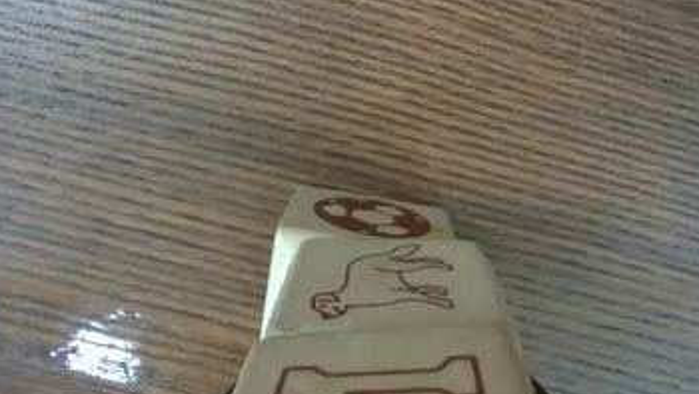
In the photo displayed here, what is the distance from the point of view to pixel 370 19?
0.12 meters

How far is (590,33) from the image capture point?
123 mm

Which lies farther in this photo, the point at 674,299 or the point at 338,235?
the point at 674,299

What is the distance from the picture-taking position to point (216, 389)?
15.0 cm

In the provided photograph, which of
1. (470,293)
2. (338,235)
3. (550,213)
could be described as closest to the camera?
(470,293)

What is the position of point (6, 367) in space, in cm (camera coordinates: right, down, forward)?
(-7.6, 3.8, 15.2)

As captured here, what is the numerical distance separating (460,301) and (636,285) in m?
0.07

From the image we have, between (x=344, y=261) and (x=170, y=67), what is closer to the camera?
(x=344, y=261)

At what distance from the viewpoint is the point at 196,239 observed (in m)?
0.14

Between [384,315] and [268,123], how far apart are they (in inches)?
2.31

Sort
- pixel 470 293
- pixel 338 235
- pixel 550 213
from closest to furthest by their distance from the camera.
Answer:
pixel 470 293 < pixel 338 235 < pixel 550 213

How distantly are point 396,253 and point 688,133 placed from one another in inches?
2.71

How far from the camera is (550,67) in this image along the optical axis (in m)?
0.12

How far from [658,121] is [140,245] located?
11.1 centimetres

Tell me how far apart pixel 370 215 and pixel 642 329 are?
6.7 centimetres

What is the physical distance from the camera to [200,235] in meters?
0.14

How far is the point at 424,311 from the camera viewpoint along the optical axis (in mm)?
88

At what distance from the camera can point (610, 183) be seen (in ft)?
0.43

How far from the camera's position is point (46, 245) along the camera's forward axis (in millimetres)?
143

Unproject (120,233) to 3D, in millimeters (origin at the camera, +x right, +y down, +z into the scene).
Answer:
(-48, 7, 141)

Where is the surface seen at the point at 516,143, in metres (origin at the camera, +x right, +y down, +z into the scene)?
(0.034, -0.011, 0.130)

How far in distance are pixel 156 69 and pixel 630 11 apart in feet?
0.31
